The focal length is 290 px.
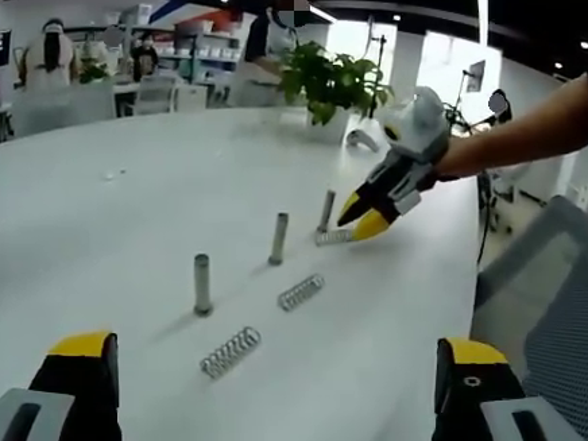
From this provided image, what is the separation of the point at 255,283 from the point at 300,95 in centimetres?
76.3

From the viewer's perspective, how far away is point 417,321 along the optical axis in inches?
9.95

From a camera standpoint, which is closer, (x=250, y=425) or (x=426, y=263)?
(x=250, y=425)

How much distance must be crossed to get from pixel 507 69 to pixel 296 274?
16.892ft

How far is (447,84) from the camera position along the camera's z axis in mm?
3905

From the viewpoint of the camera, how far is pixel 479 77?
2.385 metres

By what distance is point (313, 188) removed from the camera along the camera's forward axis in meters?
0.522

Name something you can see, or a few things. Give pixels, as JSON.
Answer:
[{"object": "mesh chair", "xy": [587, 320]}]

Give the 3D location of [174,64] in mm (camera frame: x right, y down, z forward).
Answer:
(-1823, -2383, 3613)

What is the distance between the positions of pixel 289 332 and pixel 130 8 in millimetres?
5082

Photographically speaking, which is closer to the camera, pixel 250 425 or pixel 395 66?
pixel 250 425

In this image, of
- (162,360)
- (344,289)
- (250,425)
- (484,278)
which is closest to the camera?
(250,425)

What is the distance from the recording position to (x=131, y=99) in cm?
247.1

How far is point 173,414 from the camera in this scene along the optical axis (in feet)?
0.467

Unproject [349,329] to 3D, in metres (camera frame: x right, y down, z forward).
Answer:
(0.050, 0.098, 0.238)

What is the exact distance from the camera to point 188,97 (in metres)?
2.828

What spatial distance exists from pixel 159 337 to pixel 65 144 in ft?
2.373

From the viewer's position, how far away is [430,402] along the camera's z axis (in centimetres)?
17.1
